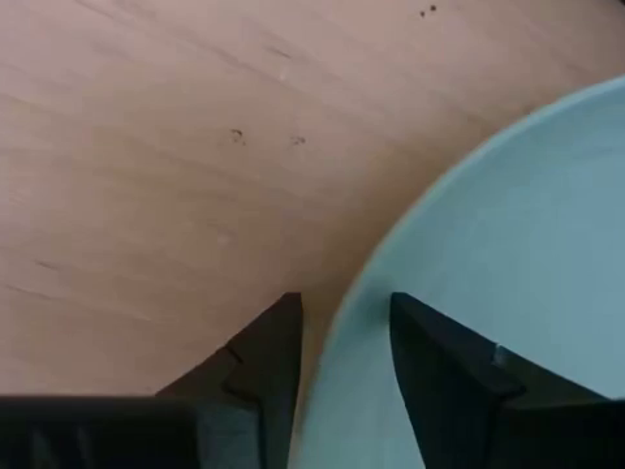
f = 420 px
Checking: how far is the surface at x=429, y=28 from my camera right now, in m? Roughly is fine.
The surface at x=429, y=28 sits about 0.10 meters away.
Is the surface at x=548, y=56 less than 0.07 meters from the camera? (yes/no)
no
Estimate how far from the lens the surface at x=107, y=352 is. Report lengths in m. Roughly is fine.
Close to 0.10 meters.
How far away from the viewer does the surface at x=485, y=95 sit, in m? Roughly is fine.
I'd estimate 0.11 meters.
